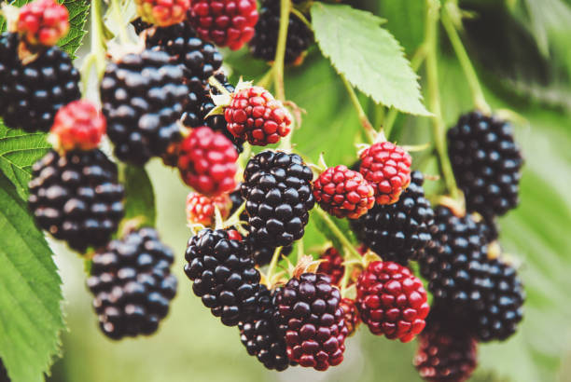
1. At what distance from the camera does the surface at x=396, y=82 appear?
22.2 cm.
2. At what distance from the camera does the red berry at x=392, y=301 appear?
21.6 cm.
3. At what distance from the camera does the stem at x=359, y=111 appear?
23.2 cm.
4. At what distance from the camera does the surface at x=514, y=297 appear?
26.4 cm.
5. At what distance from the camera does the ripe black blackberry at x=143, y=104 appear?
15.8 cm.
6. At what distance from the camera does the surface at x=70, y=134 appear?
15.5 cm.
